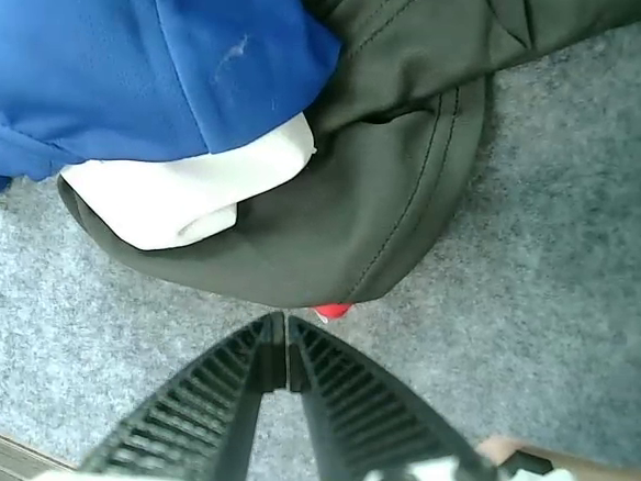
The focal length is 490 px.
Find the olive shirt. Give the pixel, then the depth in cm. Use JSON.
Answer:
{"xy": [380, 188], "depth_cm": 17.9}

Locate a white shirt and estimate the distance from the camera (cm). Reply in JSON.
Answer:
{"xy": [194, 192], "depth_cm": 17.9}

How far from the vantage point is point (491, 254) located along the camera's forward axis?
205 millimetres

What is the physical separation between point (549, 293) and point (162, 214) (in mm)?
153

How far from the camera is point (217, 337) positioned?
0.797 feet

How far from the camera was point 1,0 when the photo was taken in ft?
0.434

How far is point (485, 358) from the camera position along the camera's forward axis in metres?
0.206

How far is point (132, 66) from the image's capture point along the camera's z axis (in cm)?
13.9

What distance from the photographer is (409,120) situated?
0.188 m

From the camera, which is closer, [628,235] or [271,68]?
[271,68]

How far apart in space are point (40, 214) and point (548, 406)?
267 mm

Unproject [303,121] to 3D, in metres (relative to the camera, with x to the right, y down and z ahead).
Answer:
(-0.006, -0.044, 0.181)

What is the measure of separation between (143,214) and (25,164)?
43 millimetres

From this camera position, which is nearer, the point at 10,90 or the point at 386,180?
the point at 10,90

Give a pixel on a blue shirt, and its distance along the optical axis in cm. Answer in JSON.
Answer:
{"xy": [128, 55], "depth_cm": 13.8}

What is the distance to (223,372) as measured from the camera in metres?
0.106

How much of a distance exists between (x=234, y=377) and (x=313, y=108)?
0.115 metres

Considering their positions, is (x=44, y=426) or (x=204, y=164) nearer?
(x=204, y=164)

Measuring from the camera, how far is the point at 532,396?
201mm

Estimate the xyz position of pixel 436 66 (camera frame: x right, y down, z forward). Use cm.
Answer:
(4.1, -6.2, 17.8)
